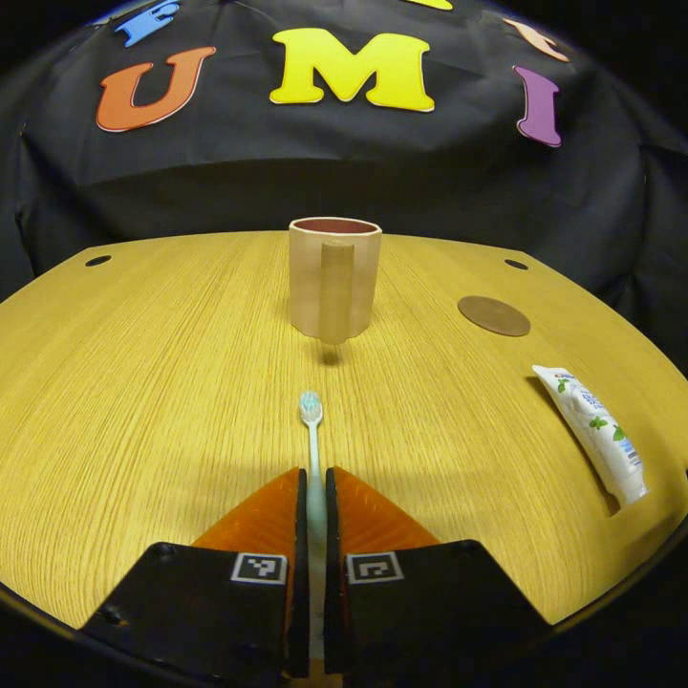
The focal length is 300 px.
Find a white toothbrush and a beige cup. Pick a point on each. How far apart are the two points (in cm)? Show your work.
White toothbrush: at (310, 402), depth ≈ 18.5 cm
Beige cup: at (335, 242), depth ≈ 18.9 cm
Offset in the image plane ≈ 11.9 cm
Depth offset = 18.9 - 18.5 = 0.4 cm
Total distance = sqrt(offset in the image plane^2 + depth offset^2) = sqrt(11.9^2 + 0.4^2) = 11.9 cm
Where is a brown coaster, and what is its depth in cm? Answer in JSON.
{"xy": [488, 311], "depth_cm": 30.7}
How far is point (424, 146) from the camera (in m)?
0.453
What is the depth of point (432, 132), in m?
0.429
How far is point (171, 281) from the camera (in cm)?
34.8
